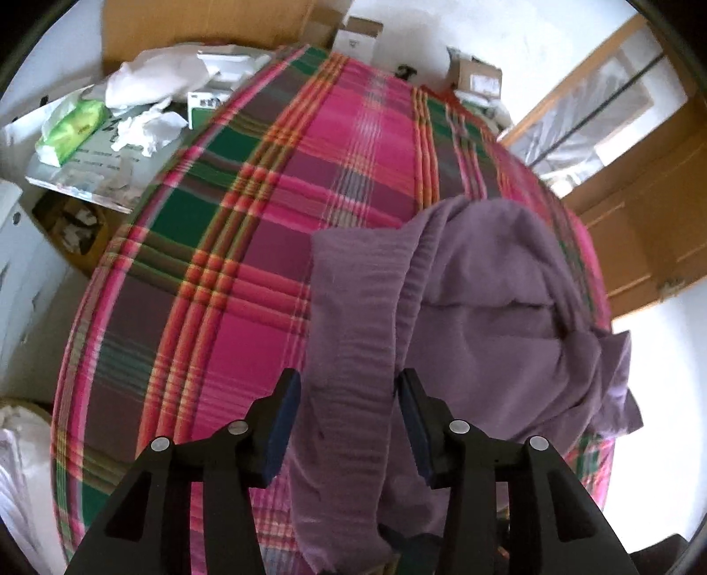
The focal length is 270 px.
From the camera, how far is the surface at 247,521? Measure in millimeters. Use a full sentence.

From the viewpoint of this photo, the surface at 247,521 is 43 millimetres away.

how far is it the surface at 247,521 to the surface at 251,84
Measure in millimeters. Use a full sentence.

distance from the surface at 247,521 to the surface at 251,84 is roughly 330 millimetres

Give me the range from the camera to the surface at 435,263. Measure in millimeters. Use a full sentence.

Looking through the camera, the surface at 435,263 is about 176 millimetres away.

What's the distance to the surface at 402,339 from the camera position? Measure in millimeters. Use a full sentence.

The distance from the camera to the surface at 402,339 comes out to 125 millimetres.

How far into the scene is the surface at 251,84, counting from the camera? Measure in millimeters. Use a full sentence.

The range from the camera to the surface at 251,84 is 202 millimetres.

